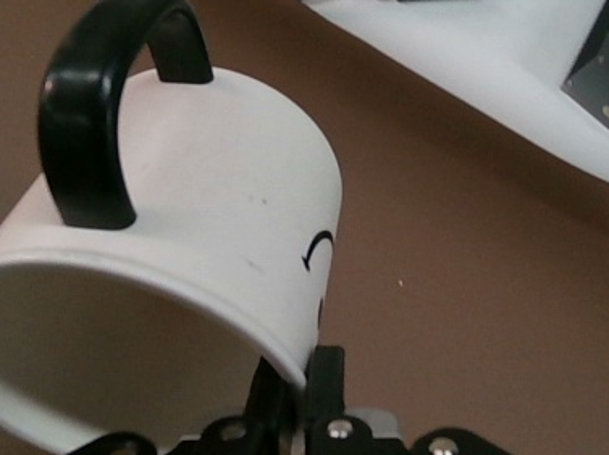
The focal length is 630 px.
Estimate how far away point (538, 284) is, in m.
0.505
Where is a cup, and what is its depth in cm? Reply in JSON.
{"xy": [160, 262], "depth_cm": 12.2}
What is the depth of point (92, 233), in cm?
12.3
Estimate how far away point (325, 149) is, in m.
0.187
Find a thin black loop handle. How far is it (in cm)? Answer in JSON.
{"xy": [76, 125], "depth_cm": 11.4}
